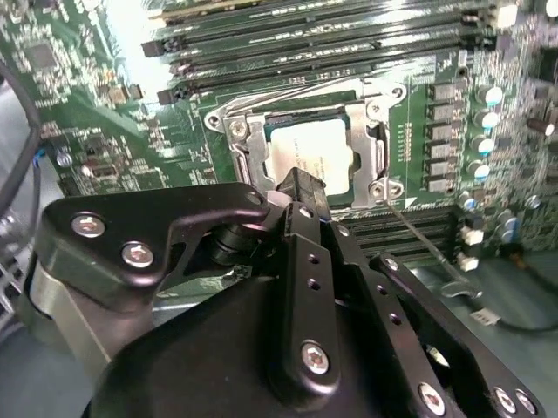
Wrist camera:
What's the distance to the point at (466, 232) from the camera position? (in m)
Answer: 0.20
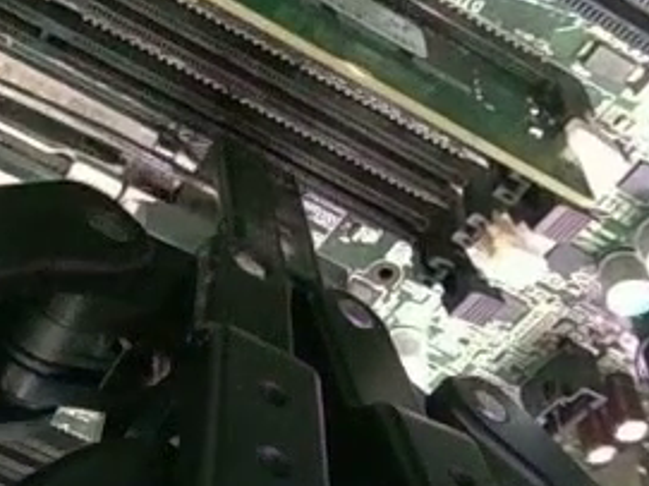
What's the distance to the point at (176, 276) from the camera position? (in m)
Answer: 0.12
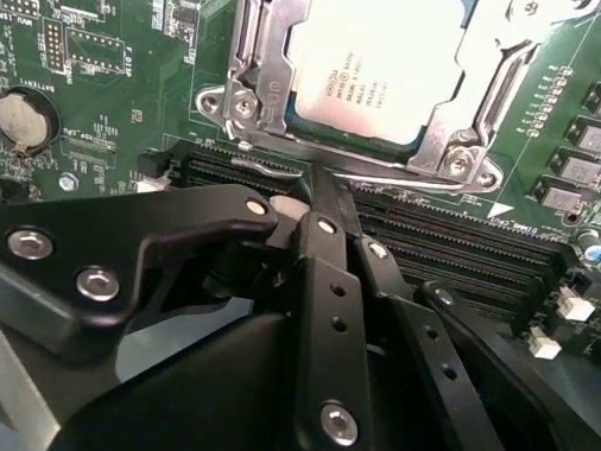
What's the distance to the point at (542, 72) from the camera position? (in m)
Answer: 0.14
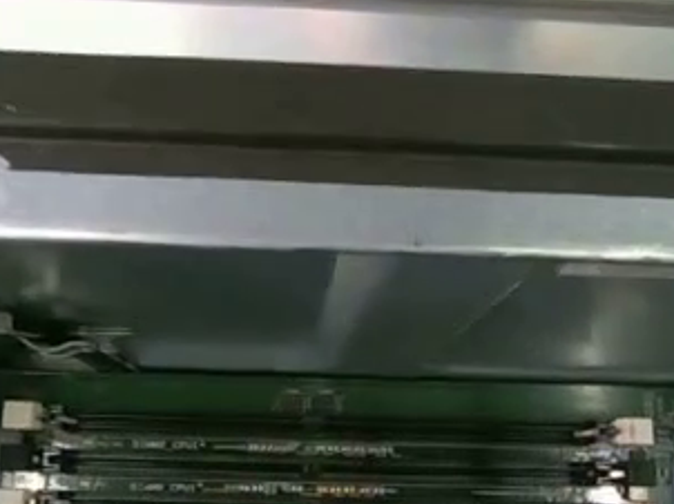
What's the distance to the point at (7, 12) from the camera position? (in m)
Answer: 0.27
